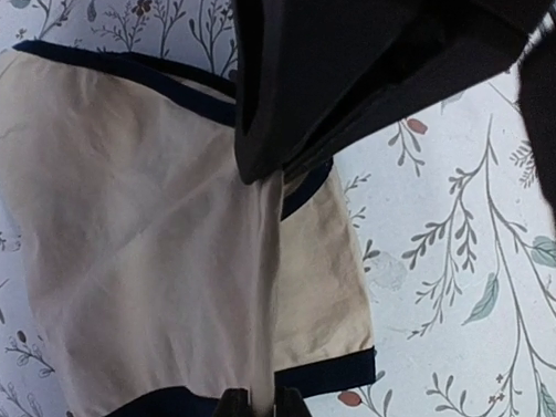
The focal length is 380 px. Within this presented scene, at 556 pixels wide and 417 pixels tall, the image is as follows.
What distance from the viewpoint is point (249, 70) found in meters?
0.096

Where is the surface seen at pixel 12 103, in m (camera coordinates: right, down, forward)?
(-0.148, -0.060, 0.170)

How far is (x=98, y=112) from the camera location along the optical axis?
169 millimetres

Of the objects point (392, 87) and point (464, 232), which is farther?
point (464, 232)

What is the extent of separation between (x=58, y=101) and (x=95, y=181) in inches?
2.06

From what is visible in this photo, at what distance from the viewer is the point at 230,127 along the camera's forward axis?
0.531ft

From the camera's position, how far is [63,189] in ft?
0.545

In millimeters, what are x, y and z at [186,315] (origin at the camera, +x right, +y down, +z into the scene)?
(-38, 45, 151)

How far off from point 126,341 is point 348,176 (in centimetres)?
12.8

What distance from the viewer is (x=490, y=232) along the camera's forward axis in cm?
16.2

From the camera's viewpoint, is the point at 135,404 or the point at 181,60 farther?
the point at 181,60

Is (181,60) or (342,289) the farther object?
(181,60)

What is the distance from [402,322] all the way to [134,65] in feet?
0.589

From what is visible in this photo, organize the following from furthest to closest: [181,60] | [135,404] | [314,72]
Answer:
1. [181,60]
2. [135,404]
3. [314,72]

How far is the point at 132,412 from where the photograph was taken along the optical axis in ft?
0.503

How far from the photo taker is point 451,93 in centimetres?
7.0

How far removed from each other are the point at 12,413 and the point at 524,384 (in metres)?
0.289

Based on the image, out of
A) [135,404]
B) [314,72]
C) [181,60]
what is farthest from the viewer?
[181,60]

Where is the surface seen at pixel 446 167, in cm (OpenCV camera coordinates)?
(8.1, -2.0, 16.9)

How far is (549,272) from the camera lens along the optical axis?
156 millimetres

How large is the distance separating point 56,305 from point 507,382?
0.748 feet

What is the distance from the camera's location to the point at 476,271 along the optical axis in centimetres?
16.0

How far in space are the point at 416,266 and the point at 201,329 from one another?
0.099 metres
